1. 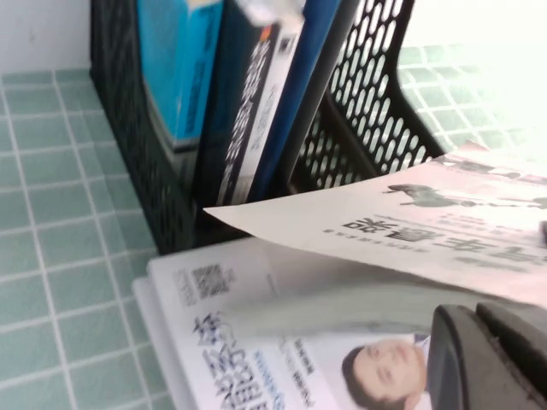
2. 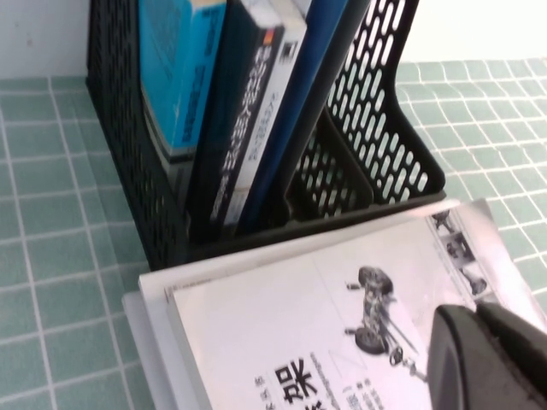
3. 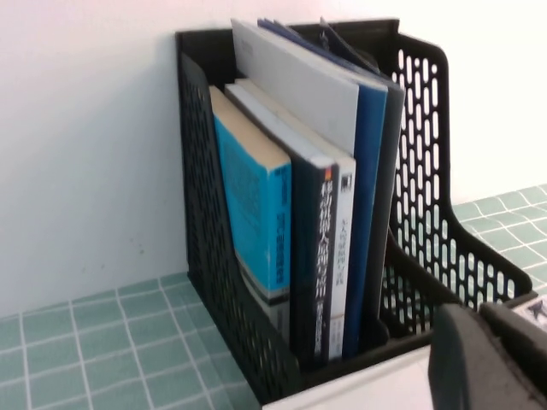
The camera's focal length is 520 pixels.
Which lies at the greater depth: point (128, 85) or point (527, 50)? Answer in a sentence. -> As for point (128, 85) and point (527, 50), the farther away is point (527, 50).
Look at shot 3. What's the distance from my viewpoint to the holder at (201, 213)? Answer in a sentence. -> Along the camera's viewing axis, the holder at (201, 213) is 0.531 meters out.
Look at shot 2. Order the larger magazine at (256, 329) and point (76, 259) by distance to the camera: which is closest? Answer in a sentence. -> Out of the larger magazine at (256, 329) and point (76, 259), closest to the camera is the larger magazine at (256, 329).
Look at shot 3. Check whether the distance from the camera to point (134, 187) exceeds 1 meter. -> no
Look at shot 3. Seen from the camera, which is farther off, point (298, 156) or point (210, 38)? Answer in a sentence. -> From the camera's viewpoint, the farther of point (298, 156) and point (210, 38) is point (210, 38).
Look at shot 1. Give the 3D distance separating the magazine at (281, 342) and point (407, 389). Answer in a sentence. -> The actual distance between the magazine at (281, 342) and point (407, 389) is close to 0.089 meters.
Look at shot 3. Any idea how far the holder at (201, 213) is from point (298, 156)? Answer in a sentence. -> distance from the holder at (201, 213) to point (298, 156) is roughly 0.208 meters
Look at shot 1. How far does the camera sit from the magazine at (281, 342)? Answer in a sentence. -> The distance between the lens and the magazine at (281, 342) is 0.341 meters.
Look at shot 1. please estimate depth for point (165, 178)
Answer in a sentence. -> Point (165, 178) appears at a camera distance of 0.395 meters.
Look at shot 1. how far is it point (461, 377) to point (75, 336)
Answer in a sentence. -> The distance of point (461, 377) from point (75, 336) is about 0.363 meters.
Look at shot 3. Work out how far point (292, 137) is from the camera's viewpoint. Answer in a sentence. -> Seen from the camera, point (292, 137) lies at a depth of 0.373 meters.
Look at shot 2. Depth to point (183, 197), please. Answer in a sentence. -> The distance from the camera to point (183, 197) is 0.405 meters.
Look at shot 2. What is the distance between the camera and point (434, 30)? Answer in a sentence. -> Point (434, 30) is at a depth of 0.751 meters.
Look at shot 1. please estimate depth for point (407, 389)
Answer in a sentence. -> Looking through the camera, point (407, 389) is about 0.346 meters away.
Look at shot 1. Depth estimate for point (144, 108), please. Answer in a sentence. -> Looking through the camera, point (144, 108) is about 0.399 meters away.
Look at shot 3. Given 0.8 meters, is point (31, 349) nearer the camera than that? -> yes
